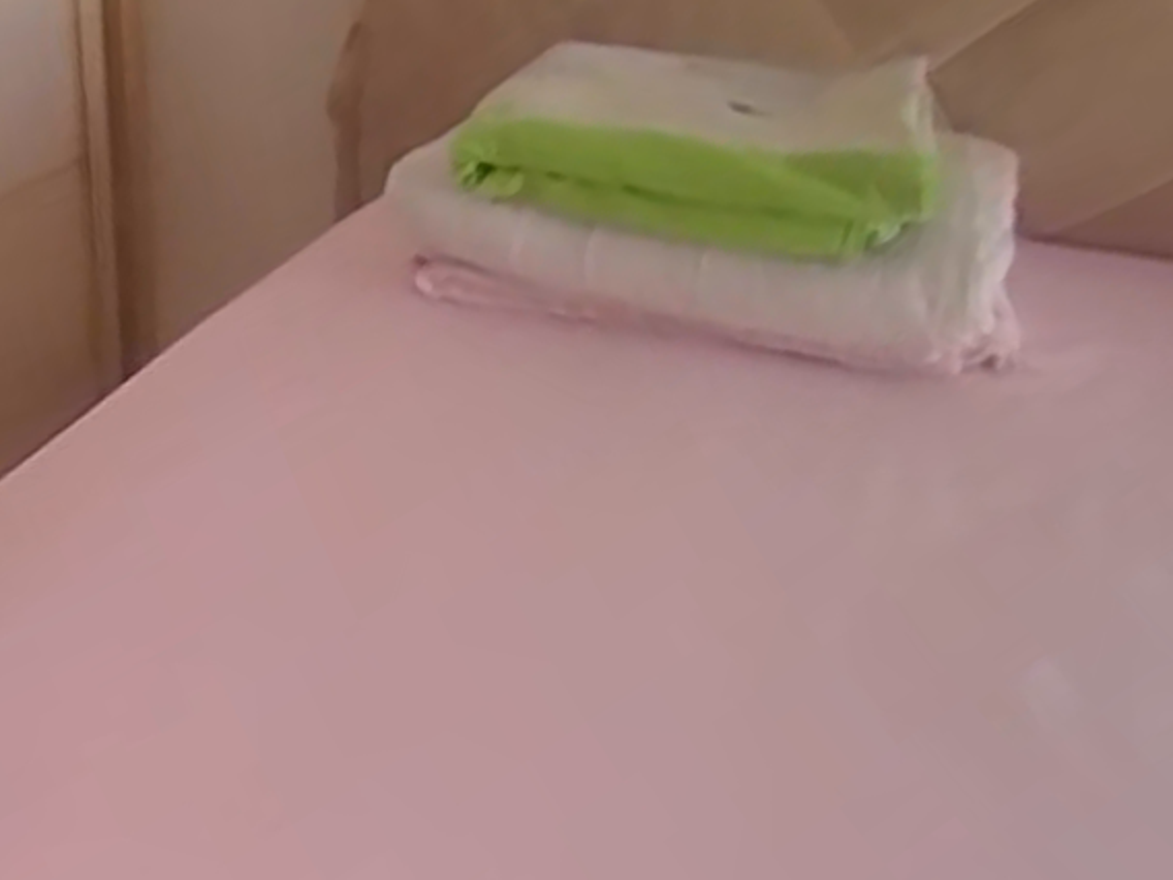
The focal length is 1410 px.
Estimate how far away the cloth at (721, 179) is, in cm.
87.3
